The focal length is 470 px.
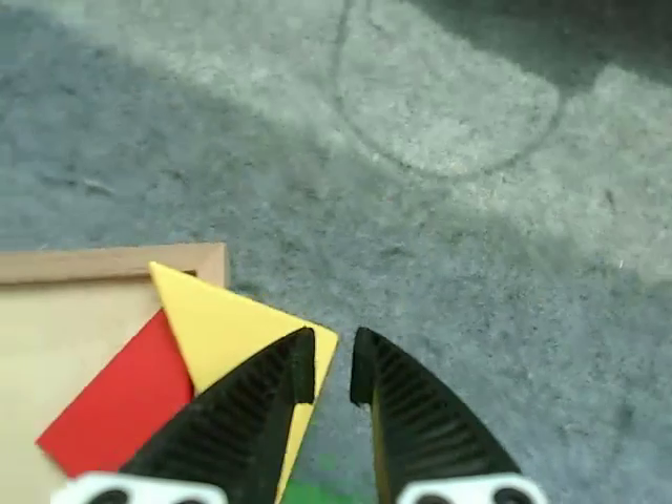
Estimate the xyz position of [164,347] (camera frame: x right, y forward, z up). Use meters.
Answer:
(-0.061, 0.158, -0.032)

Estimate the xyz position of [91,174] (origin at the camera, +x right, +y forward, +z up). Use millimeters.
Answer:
(-95, 176, 29)

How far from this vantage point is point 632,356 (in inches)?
6.72

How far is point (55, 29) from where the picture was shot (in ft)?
0.612

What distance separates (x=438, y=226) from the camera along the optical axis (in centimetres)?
17.8

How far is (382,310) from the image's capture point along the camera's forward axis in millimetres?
172

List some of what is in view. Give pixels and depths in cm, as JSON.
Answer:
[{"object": "yellow triangle", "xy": [226, 320], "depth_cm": 15.3}]

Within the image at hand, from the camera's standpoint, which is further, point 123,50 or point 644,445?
point 123,50

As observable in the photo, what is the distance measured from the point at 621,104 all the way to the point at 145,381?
205 millimetres

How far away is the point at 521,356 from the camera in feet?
0.557

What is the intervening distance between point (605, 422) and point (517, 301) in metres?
0.051

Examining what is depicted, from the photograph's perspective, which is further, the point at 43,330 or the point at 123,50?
the point at 123,50

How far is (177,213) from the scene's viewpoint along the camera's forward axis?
0.575ft

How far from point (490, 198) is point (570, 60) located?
0.226ft

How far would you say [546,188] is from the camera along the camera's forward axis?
0.596ft

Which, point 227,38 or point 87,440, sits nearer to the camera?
point 87,440

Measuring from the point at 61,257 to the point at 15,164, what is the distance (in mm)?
44

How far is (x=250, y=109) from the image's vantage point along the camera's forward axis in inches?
7.23
